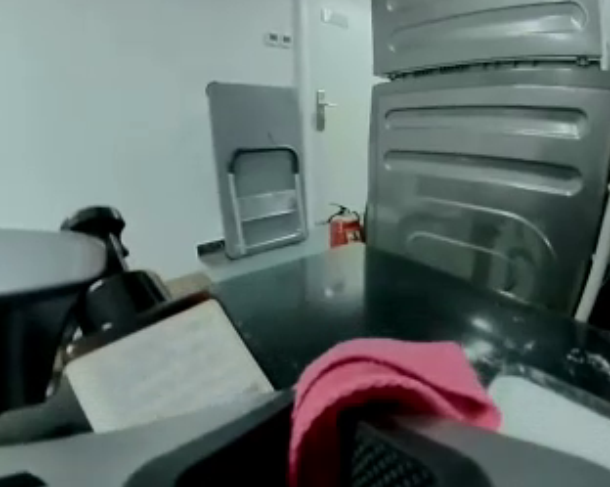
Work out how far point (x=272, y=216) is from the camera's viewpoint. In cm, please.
Maybe 202.9 centimeters.

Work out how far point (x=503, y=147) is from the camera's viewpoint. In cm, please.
Maybe 44.9 centimeters.

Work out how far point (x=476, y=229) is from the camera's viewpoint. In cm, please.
Maybe 52.9 centimeters.

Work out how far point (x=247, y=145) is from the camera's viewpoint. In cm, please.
Maybe 182.6 centimeters.

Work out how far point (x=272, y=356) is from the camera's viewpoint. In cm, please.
Maybe 22.4 centimeters.

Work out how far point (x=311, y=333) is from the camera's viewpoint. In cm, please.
Maybe 25.1 centimeters.

